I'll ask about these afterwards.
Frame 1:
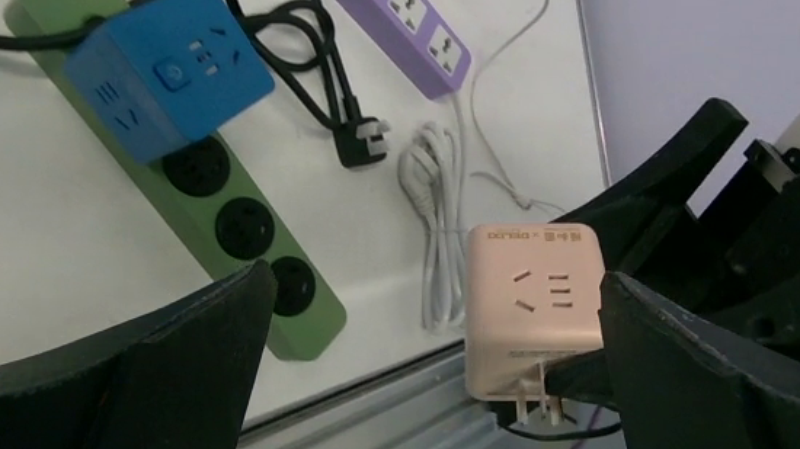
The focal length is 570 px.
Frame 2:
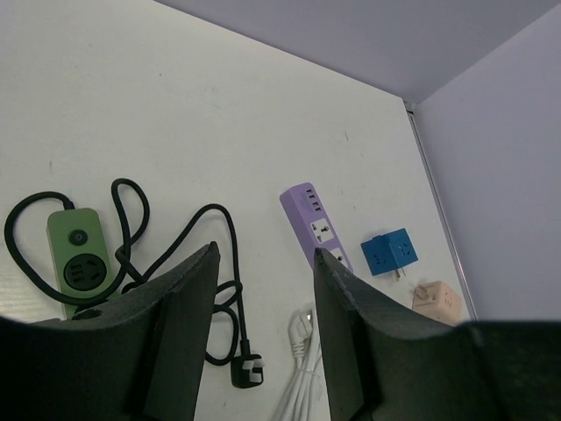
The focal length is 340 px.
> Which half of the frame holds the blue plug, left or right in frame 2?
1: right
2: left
1
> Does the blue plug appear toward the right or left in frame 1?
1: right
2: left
2
